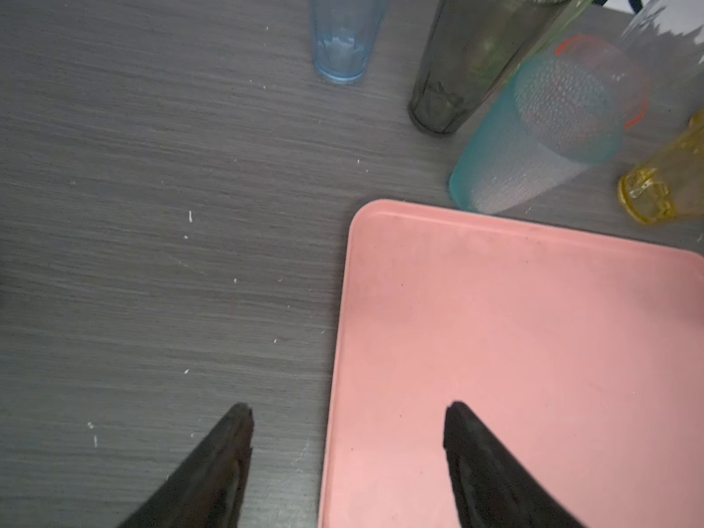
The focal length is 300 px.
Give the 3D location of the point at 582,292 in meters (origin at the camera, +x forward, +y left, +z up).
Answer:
(0.292, -0.223, -0.026)

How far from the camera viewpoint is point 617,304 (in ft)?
0.97

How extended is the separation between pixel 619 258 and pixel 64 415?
0.50 metres

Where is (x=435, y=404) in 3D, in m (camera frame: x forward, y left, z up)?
(0.248, -0.068, -0.107)

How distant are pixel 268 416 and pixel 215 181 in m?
0.19

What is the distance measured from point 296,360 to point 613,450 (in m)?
0.28

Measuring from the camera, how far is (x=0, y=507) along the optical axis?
0.639 ft

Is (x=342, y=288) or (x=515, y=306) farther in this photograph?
(x=515, y=306)

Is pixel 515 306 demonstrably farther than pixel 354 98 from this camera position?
No

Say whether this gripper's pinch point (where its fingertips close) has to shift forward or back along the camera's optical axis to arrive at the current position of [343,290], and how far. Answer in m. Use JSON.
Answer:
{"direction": "forward", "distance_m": 0.153}

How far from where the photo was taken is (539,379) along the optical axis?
0.27 meters

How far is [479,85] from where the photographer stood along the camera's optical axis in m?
0.24

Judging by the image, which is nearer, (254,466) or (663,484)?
(254,466)

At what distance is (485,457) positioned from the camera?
73 mm

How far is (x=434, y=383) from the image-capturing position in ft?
0.83

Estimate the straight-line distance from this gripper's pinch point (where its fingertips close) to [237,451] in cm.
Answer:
3.2

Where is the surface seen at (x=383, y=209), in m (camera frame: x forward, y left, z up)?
(0.275, -0.030, 0.048)

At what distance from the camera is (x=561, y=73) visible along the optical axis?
211 mm

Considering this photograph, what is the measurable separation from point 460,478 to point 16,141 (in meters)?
0.39

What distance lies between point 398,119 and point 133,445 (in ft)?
1.15

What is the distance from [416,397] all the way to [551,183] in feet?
0.60

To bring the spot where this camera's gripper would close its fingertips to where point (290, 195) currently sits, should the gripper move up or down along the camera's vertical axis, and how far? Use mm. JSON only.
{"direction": "up", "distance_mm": 108}

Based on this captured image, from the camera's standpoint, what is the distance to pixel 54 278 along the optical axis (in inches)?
8.96

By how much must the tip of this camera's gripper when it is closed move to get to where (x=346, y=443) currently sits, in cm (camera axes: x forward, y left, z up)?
(13.7, 0.1, -8.1)

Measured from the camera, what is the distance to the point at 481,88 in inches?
9.69
